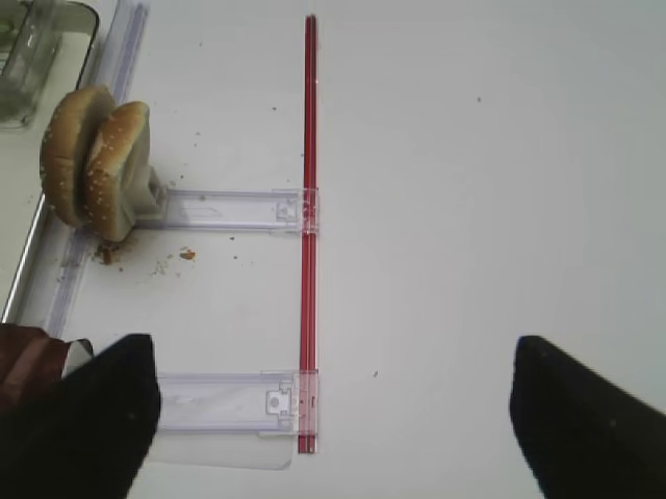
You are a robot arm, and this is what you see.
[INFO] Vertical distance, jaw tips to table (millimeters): 211
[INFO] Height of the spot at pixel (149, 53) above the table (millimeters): 0
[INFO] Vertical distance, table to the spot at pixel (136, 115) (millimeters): 82
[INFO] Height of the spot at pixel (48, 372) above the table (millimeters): 57
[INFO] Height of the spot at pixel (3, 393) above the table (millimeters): 66
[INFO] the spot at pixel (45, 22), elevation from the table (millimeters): 38
